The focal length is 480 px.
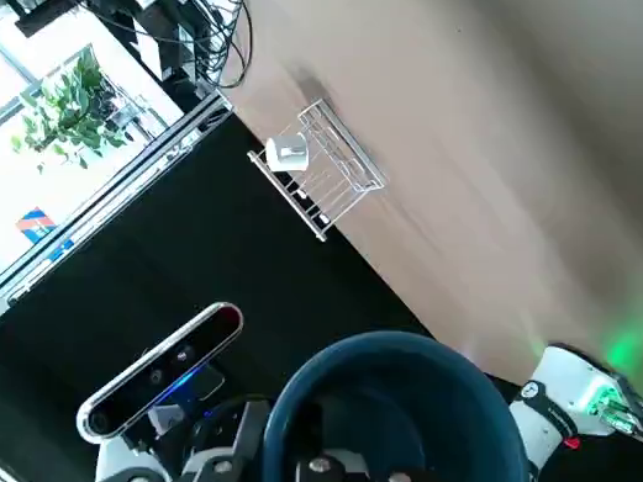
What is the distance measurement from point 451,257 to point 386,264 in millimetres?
379

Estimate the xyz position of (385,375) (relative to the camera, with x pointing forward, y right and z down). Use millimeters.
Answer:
(166, 22, 47)

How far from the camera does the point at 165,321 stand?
55.16 inches

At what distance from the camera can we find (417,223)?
3.523 feet

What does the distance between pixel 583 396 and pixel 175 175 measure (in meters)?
1.17

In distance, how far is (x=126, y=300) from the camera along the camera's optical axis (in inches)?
54.01

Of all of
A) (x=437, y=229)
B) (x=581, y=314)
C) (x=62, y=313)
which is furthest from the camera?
(x=62, y=313)

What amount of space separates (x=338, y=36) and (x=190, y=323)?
0.64 meters

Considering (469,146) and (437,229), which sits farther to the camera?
(437,229)

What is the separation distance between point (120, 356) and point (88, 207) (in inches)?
17.86

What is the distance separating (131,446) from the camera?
0.24m

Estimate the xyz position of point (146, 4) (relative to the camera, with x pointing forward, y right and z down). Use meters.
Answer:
(1.179, -0.432, -0.583)

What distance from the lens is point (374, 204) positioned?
3.840ft

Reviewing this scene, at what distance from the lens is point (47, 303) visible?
131.6cm

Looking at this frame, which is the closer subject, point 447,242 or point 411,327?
point 447,242

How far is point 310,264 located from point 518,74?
1.02 meters

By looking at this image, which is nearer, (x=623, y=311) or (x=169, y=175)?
(x=623, y=311)

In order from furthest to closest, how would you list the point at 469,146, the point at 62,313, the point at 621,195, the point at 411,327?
the point at 411,327
the point at 62,313
the point at 469,146
the point at 621,195

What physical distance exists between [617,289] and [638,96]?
34.6cm

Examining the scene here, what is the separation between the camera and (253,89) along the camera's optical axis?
121.0 cm

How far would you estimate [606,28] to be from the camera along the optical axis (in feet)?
1.51

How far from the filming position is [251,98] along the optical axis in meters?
1.27

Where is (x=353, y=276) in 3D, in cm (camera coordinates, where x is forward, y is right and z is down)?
(155.3, 10.4, 11.7)
